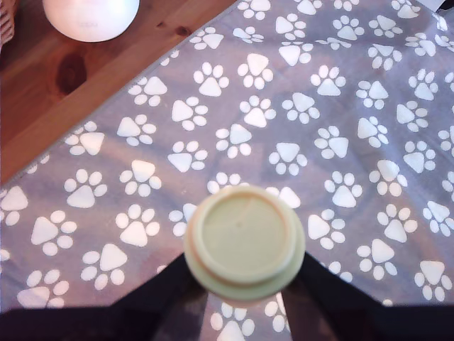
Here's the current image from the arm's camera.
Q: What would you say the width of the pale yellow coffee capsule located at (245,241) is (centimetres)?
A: 3.1
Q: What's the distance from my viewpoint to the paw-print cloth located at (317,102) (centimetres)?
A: 30.3
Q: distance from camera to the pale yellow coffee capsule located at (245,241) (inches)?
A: 3.3
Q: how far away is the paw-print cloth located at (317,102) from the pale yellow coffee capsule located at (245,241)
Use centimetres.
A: 24.7
